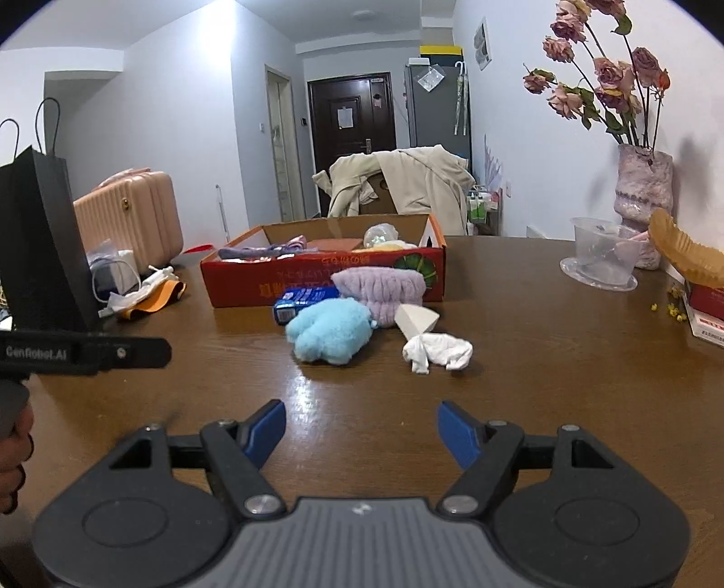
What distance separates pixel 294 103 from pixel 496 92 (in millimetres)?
2965

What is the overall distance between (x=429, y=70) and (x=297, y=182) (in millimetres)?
2164

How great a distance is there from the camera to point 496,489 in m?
0.06

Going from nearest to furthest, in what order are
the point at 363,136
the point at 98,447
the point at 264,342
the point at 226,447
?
1. the point at 226,447
2. the point at 98,447
3. the point at 264,342
4. the point at 363,136

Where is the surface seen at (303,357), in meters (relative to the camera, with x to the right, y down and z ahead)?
(-0.056, 0.028, 0.310)

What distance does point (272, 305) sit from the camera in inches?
17.29

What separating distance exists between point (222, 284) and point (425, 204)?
2.874ft

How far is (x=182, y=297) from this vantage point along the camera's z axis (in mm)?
506

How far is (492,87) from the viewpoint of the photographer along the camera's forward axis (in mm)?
1622

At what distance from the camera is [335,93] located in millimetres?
3842

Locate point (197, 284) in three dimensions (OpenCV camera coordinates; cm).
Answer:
(-30.0, -7.6, 55.5)

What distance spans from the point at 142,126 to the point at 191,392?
3468mm

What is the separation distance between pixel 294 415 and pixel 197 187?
306.9 centimetres

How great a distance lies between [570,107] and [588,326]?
45.0cm

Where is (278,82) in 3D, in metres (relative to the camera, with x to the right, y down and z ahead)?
(-1.031, -2.957, 3.197)

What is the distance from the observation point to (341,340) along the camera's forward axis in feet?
0.99

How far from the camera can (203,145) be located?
2.41 m

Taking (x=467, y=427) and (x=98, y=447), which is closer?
(x=467, y=427)

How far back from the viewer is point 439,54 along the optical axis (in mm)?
2257

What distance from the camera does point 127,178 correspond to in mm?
538

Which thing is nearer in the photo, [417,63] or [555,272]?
[555,272]

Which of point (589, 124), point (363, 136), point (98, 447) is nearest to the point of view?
point (98, 447)

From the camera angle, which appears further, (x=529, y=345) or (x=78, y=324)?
(x=78, y=324)
